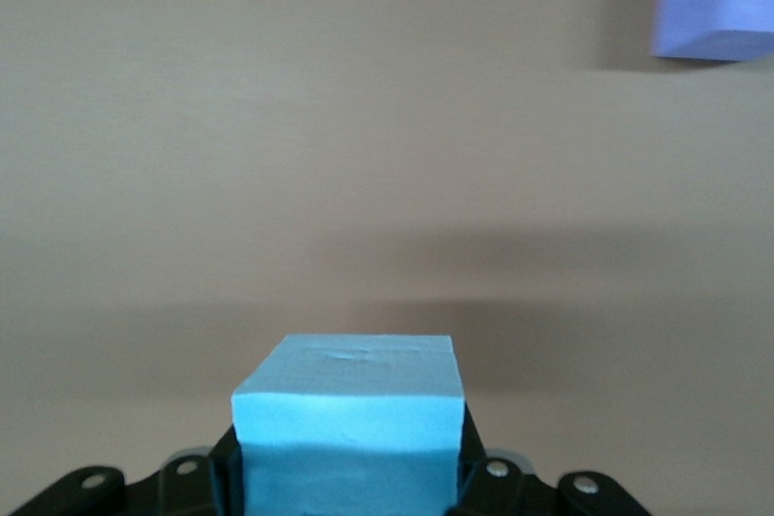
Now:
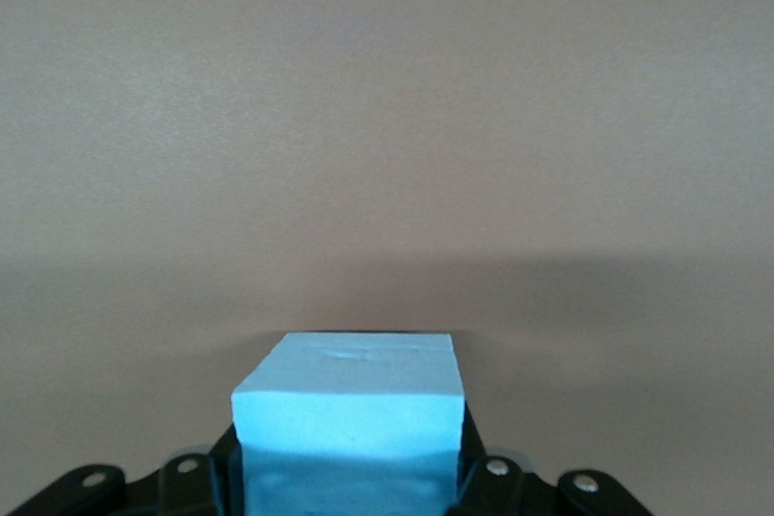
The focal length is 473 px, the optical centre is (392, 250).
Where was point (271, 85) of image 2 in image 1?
[660, 180]
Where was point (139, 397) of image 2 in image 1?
[564, 353]
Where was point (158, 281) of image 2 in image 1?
[584, 288]
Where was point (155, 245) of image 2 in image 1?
[584, 268]
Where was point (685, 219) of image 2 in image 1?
out of view
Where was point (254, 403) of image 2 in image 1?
moved
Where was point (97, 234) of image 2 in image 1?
[553, 262]
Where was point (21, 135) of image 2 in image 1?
[517, 207]
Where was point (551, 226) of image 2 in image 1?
out of view
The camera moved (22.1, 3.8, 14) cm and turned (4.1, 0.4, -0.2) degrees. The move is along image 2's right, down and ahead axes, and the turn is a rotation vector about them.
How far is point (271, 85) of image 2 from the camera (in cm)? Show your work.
Same point in image 1: (660, 180)
Lens distortion: small
Corrected for the turn = (660, 180) rotated by (-4.1, -0.4, 0.2) degrees = (654, 215)
Parallax in x = 654 - 271 = 383 px
Pixels from centre = 654 - 392 = 262 px
Depth = (focal length * move right - pixels from centre * move ahead) / parallax = (473 * 22.1 - 262 * 14) / 383 = (10453.3 - 3668) / 383 = 6785.3 / 383 = 17.7 cm
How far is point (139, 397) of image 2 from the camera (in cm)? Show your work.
Same point in image 1: (564, 353)
Lens distortion: small
Corrected for the turn = (564, 353) rotated by (-4.1, -0.4, 0.2) degrees = (563, 389)
Parallax in x = 563 - 139 = 424 px
Pixels from centre = 563 - 392 = 171 px
Depth = (focal length * move right - pixels from centre * move ahead) / parallax = (473 * 22.1 - 171 * 14) / 424 = (10453.3 - 2394) / 424 = 8059.3 / 424 = 19.0 cm
